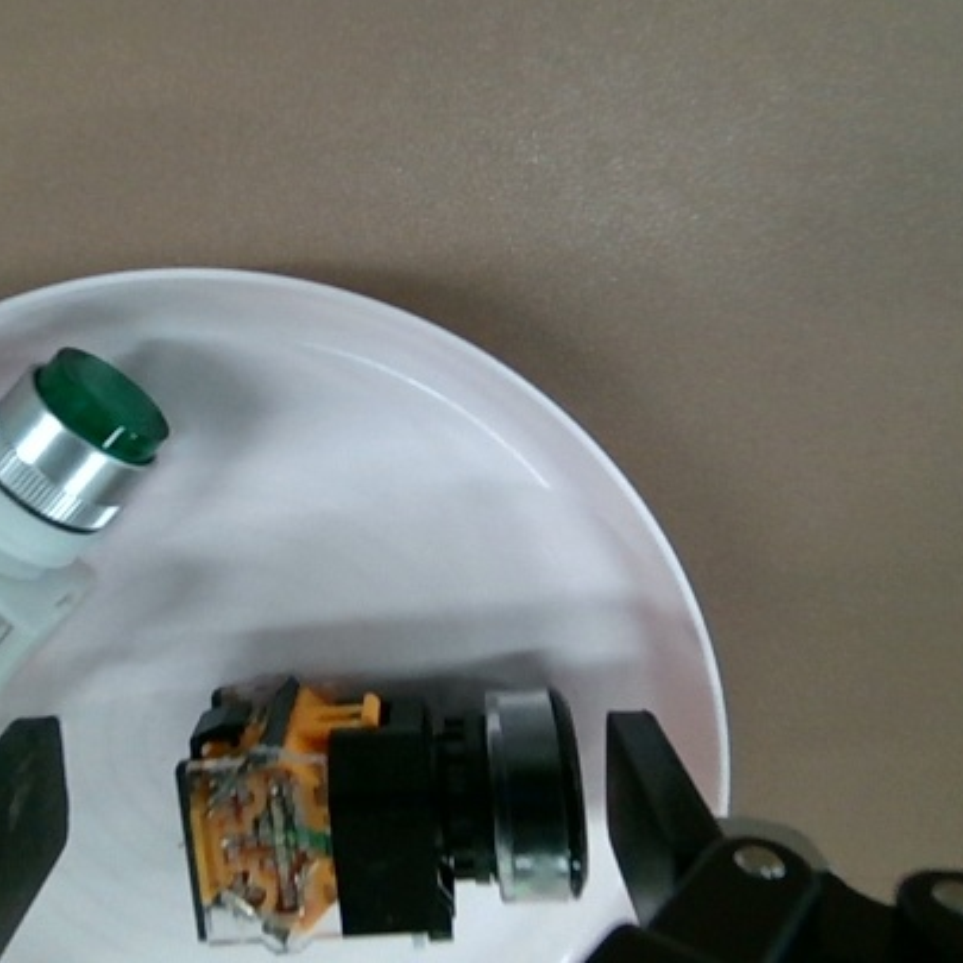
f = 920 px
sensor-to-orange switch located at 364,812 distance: 15 centimeters.
